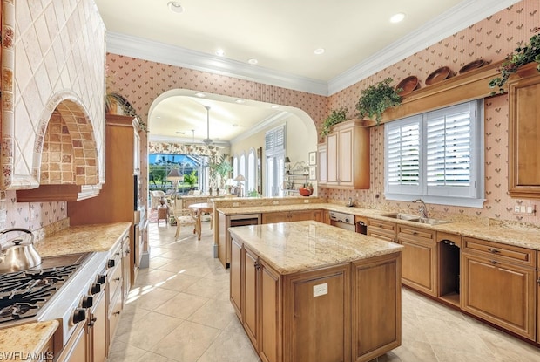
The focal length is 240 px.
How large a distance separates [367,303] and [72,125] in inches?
106

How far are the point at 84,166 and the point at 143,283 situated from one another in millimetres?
1933

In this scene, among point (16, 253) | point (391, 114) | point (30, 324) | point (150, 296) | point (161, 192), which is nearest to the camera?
point (30, 324)

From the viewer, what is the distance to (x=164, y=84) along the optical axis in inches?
148

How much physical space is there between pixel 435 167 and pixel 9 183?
3983 mm

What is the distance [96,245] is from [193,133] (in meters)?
8.48

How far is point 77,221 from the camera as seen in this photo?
2.68 m

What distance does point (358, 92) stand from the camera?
4.46 meters

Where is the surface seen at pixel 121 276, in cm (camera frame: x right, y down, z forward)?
(-142, 92, 229)

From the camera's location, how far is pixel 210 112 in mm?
6783

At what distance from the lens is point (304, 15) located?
299cm

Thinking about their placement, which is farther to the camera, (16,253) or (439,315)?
(439,315)

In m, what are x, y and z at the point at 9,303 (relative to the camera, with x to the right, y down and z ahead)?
(-1.13, 0.53, 1.04)

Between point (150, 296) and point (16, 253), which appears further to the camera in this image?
point (150, 296)

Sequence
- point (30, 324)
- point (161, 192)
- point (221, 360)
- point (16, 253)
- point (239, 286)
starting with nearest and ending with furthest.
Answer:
point (30, 324) < point (16, 253) < point (221, 360) < point (239, 286) < point (161, 192)

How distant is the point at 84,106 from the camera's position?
6.10ft

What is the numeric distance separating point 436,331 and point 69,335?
280cm

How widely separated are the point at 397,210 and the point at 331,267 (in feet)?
8.84

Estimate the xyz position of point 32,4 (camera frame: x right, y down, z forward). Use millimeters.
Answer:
(-1206, -895, 1211)

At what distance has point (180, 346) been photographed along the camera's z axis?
6.75 feet

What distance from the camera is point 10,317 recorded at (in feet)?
3.04

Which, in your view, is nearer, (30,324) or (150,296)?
(30,324)

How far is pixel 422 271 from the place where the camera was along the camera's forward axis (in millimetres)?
2797
